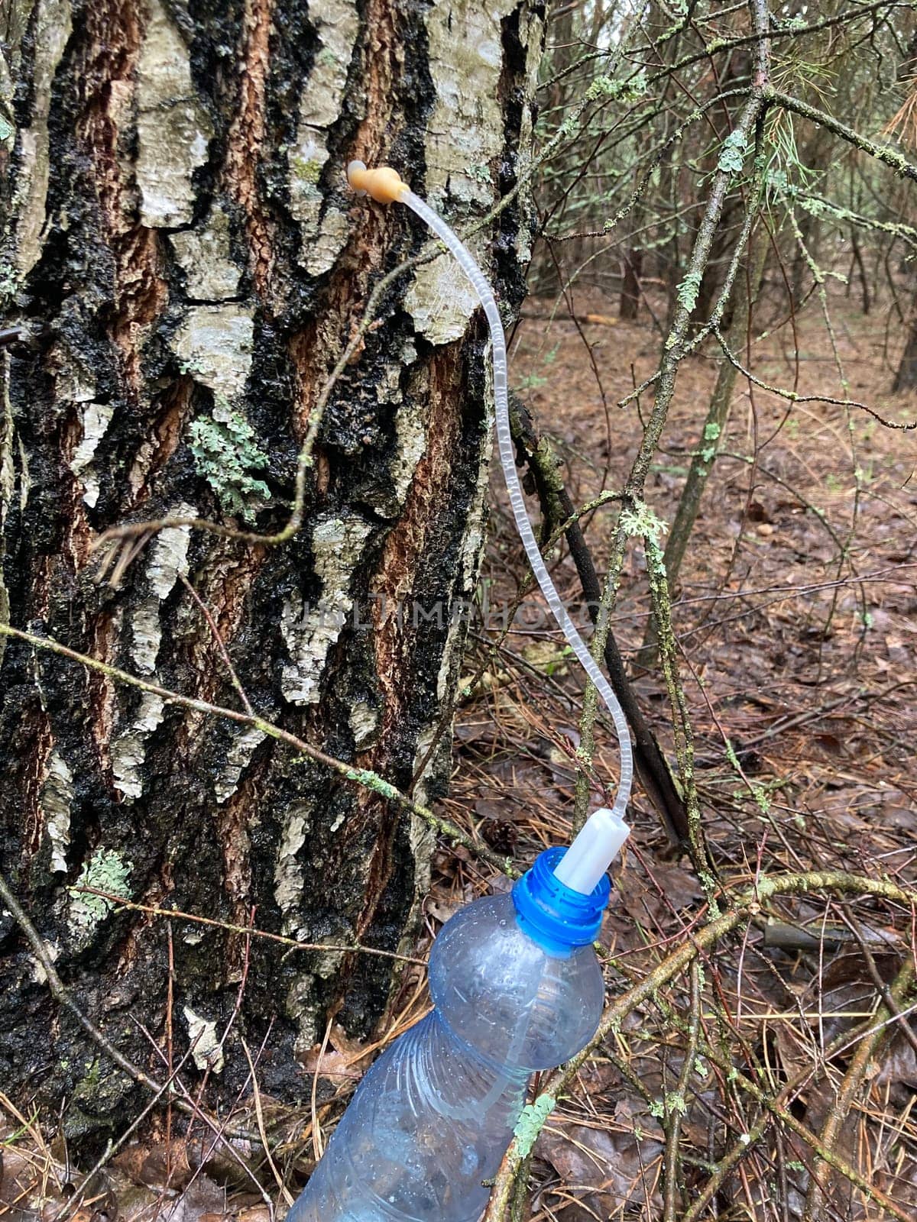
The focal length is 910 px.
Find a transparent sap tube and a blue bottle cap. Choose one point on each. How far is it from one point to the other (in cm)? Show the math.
Transparent sap tube: pixel (605, 819), depth ≈ 28.1 cm
Blue bottle cap: pixel (558, 907), depth ≈ 28.1 cm
Difference across the image ≈ 3.1 cm
Depth difference = 28.1 - 28.1 = 0.0 cm
Total distance = √(difference across the image² + depth difference²) = √(3.1² + 0.0²) = 3.1 cm
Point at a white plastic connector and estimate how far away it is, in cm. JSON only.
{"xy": [593, 851], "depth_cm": 28.1}
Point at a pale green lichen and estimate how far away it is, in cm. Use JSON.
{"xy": [230, 462], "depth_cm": 32.3}
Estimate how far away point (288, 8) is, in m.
0.29
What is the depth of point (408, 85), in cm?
30.8
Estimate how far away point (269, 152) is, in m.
0.30
